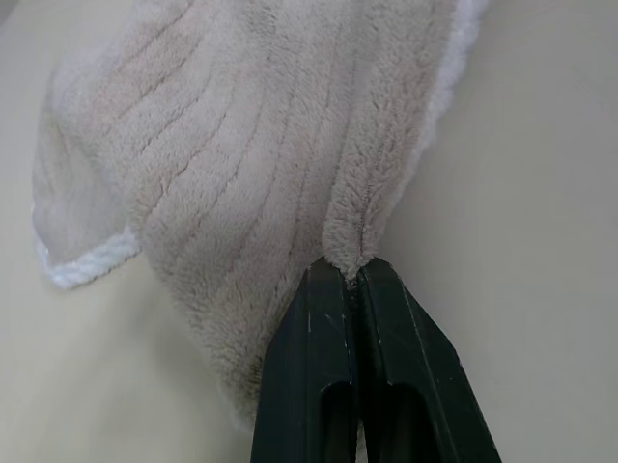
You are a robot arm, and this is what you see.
How far away from the viewer does the point at x=405, y=324 sit? Report lengths in cm.
=> 6.7cm.
Depth to the point at x=196, y=38, please. Report lengths in cm.
=> 12.5cm.
depth of the point at x=367, y=255
Report lengths in cm.
=> 8.3cm.
